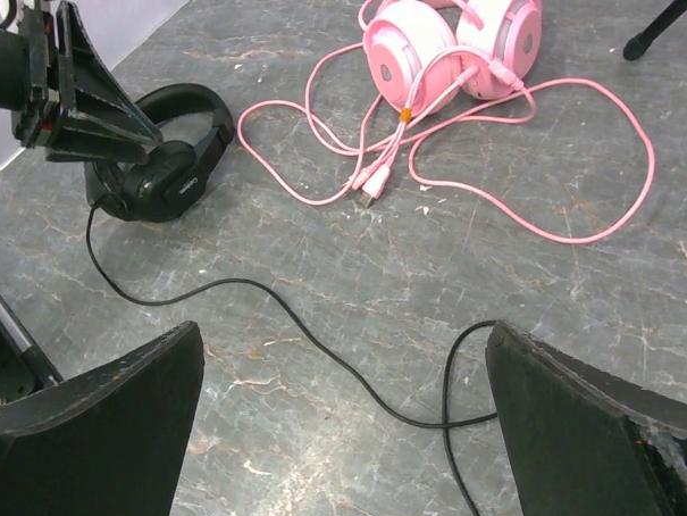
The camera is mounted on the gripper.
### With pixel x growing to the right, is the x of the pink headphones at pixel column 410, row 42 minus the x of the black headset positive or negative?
positive

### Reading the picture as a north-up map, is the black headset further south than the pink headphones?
yes

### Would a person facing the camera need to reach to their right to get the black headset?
yes

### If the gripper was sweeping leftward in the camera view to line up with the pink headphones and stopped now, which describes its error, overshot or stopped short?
overshot

